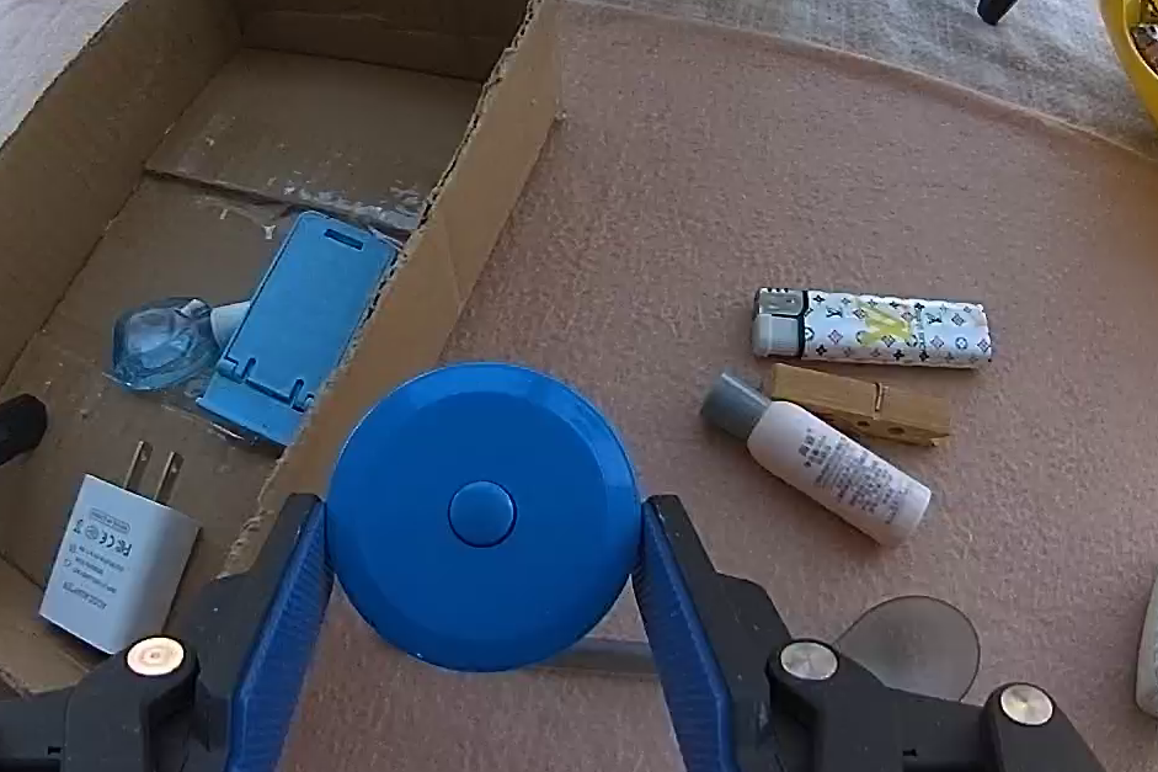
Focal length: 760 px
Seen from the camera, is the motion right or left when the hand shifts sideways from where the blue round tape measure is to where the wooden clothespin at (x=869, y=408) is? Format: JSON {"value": "right"}
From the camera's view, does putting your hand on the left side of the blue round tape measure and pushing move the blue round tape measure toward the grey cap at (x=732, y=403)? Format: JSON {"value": "yes"}
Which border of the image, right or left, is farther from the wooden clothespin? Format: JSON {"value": "left"}
